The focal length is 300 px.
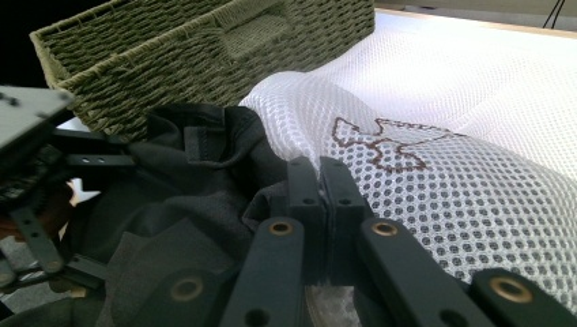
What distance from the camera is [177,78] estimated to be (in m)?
0.284

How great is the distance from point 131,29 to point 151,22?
0.033 metres

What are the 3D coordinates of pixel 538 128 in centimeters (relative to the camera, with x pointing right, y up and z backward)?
(20.7, 2.8, -24.3)

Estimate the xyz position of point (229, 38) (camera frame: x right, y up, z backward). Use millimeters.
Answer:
(-60, 127, -303)

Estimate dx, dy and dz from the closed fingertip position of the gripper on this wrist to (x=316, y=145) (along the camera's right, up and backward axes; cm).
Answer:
(0.5, 1.5, -2.7)

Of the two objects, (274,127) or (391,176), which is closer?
(391,176)

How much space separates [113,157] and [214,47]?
0.143m

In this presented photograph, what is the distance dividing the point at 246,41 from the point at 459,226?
285mm

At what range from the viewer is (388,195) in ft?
0.373

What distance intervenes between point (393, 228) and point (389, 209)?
0.138ft

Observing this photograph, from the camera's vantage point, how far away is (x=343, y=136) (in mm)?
152

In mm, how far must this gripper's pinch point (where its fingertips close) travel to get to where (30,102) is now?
170

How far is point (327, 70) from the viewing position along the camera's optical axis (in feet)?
1.243

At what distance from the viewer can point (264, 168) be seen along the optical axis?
15.4cm

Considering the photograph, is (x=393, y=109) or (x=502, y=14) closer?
(x=393, y=109)

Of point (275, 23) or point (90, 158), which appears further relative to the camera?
point (275, 23)

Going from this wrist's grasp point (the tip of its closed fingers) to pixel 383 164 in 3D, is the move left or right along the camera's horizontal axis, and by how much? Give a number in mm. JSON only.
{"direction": "right", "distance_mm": 31}

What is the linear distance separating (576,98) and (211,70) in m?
0.334

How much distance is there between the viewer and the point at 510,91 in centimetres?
27.9

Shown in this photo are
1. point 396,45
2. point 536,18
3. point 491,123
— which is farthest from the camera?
point 536,18

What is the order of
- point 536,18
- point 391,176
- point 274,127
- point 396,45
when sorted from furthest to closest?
point 536,18 > point 396,45 > point 274,127 > point 391,176

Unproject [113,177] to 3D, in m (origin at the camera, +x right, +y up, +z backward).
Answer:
(-0.138, -0.012, -0.233)

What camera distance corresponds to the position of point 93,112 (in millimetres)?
251

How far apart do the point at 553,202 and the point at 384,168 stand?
0.056 m

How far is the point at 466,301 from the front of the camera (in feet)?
0.158

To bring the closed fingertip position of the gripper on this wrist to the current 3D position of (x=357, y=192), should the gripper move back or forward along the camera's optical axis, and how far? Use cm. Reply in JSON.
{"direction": "back", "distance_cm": 3.0}

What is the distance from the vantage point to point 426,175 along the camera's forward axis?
111 millimetres
